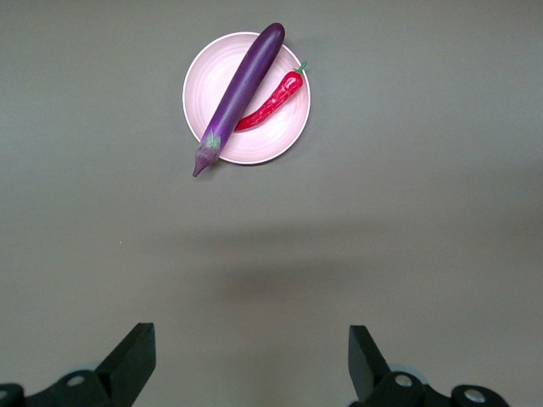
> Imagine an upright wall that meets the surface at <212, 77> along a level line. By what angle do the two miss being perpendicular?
13 degrees
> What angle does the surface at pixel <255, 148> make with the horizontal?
20 degrees
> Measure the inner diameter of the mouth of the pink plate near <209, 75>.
18.7 centimeters
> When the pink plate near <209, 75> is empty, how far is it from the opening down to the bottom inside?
1.8 centimeters
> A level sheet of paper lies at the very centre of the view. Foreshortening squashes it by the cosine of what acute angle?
8 degrees
